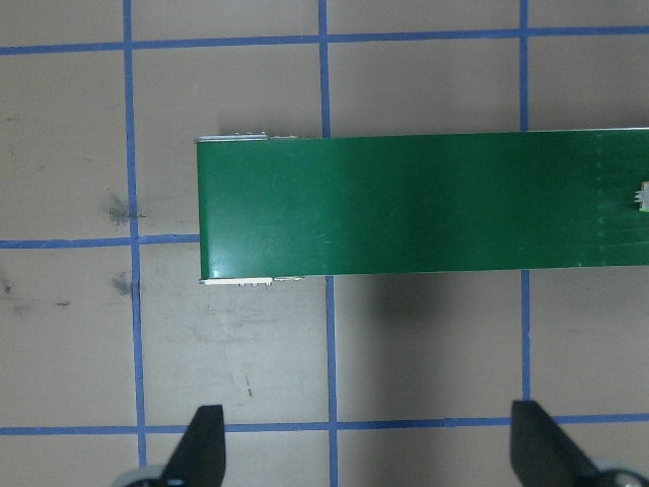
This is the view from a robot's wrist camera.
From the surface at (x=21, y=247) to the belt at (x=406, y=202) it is 0.481 metres.
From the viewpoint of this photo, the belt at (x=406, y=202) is 0.513 metres away.
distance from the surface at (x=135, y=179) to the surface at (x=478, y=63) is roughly 0.450 metres
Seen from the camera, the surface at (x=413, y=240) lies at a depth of 0.513 metres.
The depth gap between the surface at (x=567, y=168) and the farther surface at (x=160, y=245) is 0.078 metres.
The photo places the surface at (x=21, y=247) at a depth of 0.590 metres.
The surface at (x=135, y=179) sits 0.587 metres from the camera.
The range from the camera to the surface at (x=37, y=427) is 0.595 metres.
